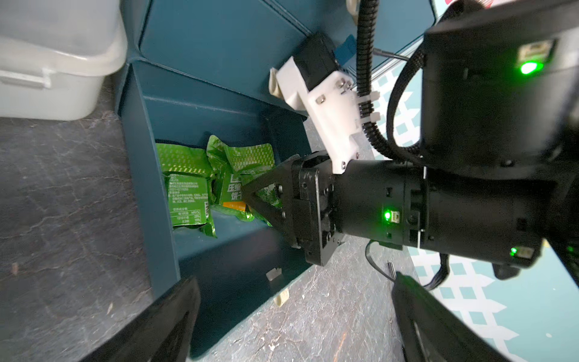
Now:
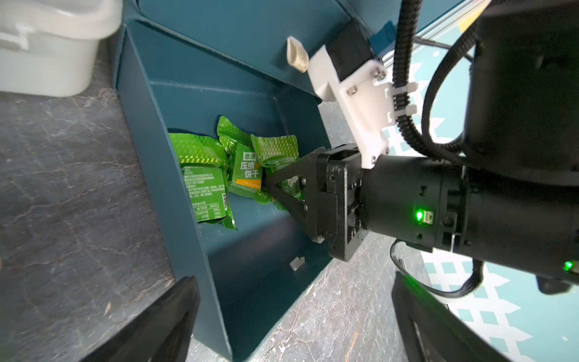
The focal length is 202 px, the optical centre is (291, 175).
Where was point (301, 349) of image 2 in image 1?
[290, 348]
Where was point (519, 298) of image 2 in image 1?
[503, 297]
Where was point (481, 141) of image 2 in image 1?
moved
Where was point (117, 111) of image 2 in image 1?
[118, 131]
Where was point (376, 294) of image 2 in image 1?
[365, 296]
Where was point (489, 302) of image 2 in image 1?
[478, 302]
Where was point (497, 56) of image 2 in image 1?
moved
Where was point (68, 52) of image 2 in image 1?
[81, 86]
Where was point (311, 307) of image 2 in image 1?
[300, 308]
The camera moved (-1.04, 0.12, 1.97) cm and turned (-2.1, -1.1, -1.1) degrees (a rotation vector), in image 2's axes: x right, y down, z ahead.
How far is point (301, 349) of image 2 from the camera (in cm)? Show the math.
Match in image 1: (290, 348)
Lens distortion: small, but non-square pixels can throw off triangulation
Depth ~ 21.0 cm
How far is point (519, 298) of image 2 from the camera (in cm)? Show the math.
Match in image 1: (503, 297)
Lens distortion: small, but non-square pixels can throw off triangulation
Depth ~ 49.4 cm
